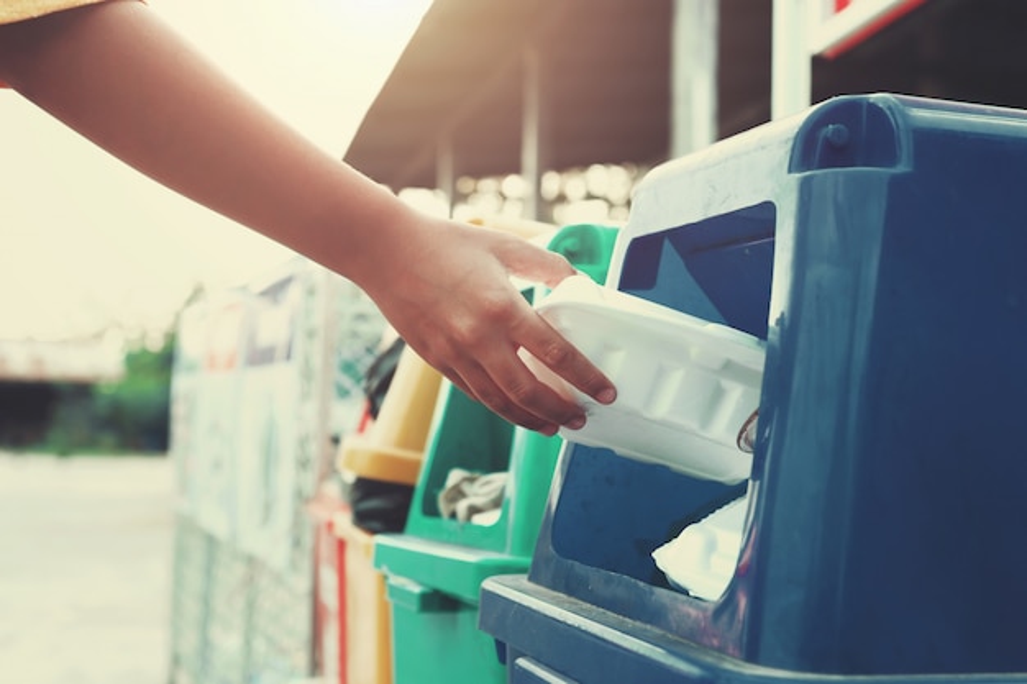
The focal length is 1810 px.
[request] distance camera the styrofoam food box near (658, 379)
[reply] Roughly 1050 millimeters.
